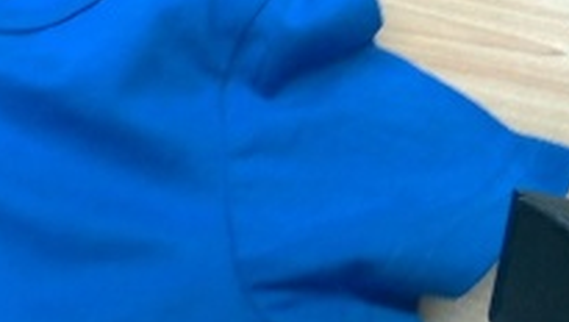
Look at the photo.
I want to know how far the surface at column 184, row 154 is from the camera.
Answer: 17.0 centimetres
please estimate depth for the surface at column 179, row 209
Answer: 16.4 centimetres
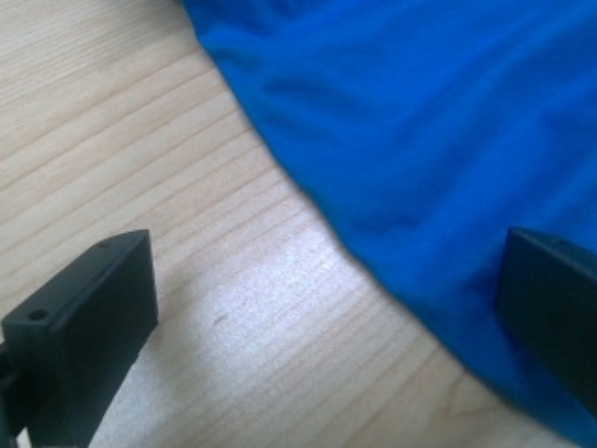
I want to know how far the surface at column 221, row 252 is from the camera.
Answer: 11.0 centimetres
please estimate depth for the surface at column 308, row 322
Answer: 10.3 centimetres
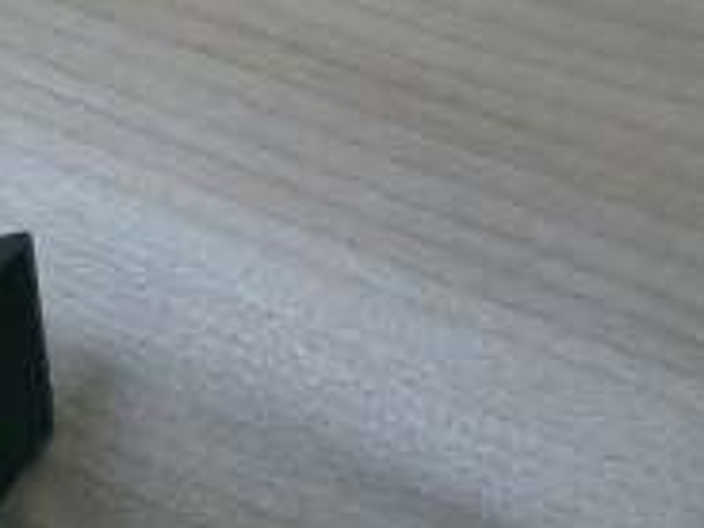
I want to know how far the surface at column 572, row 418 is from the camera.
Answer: 9.6 centimetres
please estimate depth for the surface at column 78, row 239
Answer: 10.7 centimetres
